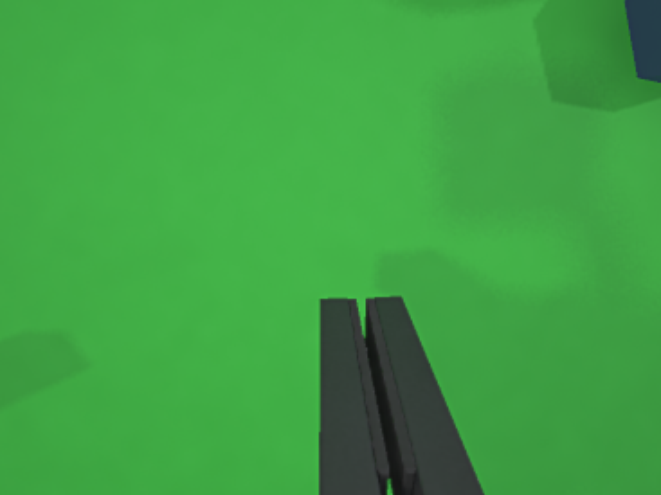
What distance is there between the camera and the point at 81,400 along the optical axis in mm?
114

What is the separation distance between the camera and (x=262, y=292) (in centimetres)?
12.2

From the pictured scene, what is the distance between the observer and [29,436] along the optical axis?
4.40 inches

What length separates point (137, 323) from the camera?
4.48 inches

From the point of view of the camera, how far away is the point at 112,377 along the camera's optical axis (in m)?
0.115

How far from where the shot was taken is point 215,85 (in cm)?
10.7

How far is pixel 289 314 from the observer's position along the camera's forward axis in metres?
0.126

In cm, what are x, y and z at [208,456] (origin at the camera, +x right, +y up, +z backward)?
(-3.3, -5.6, -12.8)

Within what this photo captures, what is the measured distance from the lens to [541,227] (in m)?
0.145

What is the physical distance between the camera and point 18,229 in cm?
10.1
